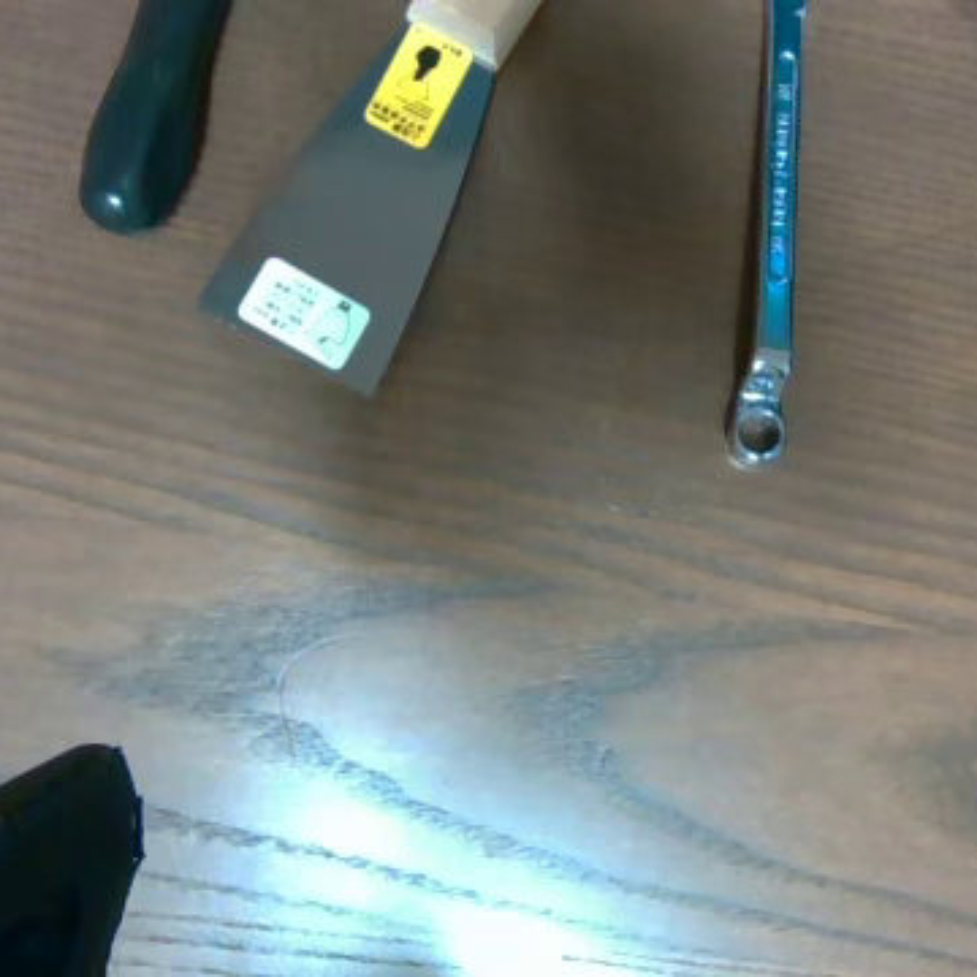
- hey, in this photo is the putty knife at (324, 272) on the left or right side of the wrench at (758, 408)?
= left
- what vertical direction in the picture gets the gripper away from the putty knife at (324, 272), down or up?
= down
